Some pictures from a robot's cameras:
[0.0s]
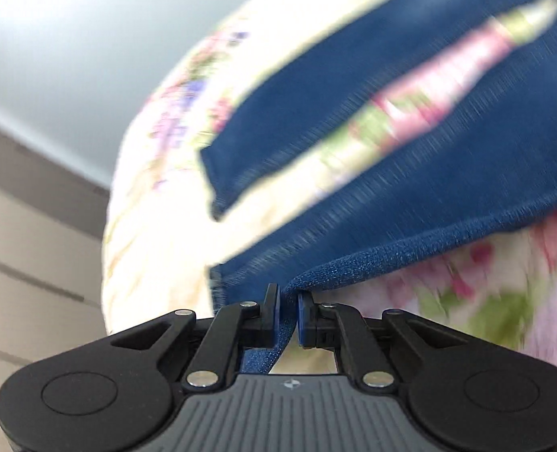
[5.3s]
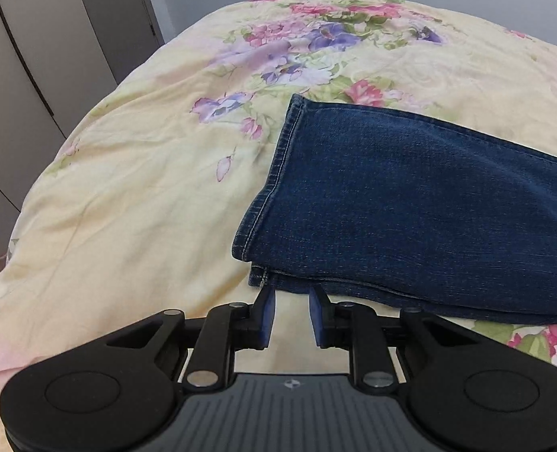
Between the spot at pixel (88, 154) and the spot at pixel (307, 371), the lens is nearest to the spot at pixel (307, 371).
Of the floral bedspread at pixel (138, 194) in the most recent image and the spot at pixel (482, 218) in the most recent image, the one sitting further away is the floral bedspread at pixel (138, 194) in the most recent image.
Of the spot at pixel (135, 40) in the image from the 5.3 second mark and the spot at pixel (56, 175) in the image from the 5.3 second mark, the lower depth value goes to the spot at pixel (56, 175) in the image from the 5.3 second mark.
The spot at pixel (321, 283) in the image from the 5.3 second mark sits 183 millimeters from the camera.
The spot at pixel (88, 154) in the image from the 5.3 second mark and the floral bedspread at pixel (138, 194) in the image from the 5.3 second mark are 108 millimeters apart.
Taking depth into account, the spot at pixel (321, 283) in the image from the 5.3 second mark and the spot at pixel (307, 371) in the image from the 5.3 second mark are 55 millimeters apart.
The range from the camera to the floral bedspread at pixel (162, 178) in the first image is 532 millimeters.
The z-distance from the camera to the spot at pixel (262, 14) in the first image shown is 632 millimeters.
